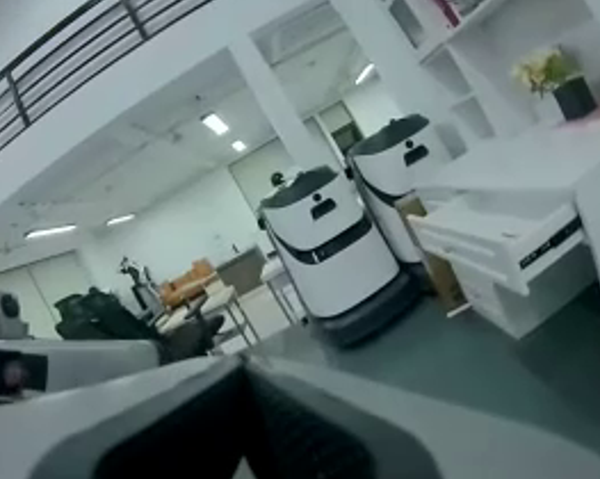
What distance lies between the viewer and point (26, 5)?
2.616 metres

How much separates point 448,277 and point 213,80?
313.8 cm

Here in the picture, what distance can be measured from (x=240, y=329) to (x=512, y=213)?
2531 mm

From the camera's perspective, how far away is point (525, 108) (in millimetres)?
1383

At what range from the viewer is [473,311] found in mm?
1851

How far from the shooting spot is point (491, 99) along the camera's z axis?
1.374 m

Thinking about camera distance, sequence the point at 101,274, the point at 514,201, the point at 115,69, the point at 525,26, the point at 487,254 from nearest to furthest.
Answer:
the point at 487,254, the point at 514,201, the point at 525,26, the point at 115,69, the point at 101,274

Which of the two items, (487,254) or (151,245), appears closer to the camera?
(487,254)

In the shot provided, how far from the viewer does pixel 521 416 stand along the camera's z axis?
108.6cm

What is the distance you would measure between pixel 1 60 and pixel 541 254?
4.781 meters

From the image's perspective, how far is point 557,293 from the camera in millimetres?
1410

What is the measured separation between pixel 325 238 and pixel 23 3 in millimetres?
4213

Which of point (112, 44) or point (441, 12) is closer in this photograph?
point (441, 12)

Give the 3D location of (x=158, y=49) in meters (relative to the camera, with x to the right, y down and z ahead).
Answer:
(-1.236, -1.690, 2.607)

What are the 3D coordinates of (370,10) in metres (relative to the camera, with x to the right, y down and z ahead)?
(0.542, -1.600, 2.123)

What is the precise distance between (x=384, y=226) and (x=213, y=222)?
4.246 meters

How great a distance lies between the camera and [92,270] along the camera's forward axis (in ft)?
19.571

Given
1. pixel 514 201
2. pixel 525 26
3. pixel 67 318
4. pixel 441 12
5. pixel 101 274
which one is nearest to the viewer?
pixel 514 201

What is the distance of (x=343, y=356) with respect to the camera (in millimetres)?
2199

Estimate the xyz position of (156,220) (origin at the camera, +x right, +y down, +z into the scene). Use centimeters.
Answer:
(-262.5, -32.4, 595.4)

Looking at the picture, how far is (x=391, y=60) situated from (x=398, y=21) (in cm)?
85.1

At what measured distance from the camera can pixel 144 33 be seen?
272.3 centimetres

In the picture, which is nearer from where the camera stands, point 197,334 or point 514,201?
point 514,201
